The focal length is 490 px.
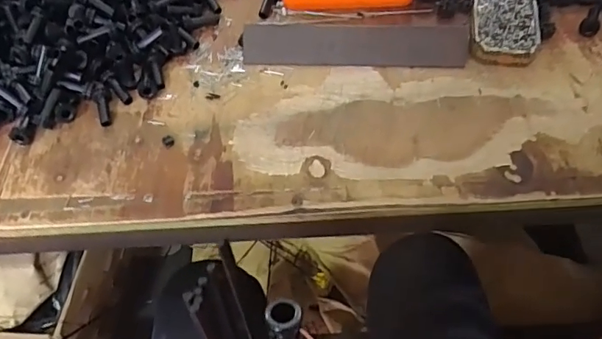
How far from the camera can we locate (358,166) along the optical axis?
0.429 meters

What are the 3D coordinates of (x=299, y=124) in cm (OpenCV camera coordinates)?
(-0.2, -4.1, 45.5)

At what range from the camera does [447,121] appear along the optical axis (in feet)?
1.477

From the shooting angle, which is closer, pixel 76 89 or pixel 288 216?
pixel 288 216

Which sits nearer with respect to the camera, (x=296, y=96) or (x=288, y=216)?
(x=288, y=216)

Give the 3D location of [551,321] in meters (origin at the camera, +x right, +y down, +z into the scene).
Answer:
(0.570, 0.345, 1.120)

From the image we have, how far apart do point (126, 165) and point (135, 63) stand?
0.365 feet

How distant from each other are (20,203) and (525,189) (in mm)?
426

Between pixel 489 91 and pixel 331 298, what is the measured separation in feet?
2.315

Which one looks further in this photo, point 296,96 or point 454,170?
point 296,96

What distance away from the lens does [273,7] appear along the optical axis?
0.535m

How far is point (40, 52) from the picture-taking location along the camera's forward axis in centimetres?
46.9

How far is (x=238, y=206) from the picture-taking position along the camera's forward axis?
1.357 feet

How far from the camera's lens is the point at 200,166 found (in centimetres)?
43.6

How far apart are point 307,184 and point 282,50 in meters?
0.154

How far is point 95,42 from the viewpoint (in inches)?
18.65

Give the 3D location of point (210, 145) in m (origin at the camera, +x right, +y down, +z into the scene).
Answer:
(-0.082, -0.022, 0.447)

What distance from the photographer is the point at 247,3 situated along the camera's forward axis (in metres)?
0.545

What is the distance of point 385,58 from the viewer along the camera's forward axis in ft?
1.595

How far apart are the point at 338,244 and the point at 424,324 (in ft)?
2.040

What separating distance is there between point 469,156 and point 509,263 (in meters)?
0.948
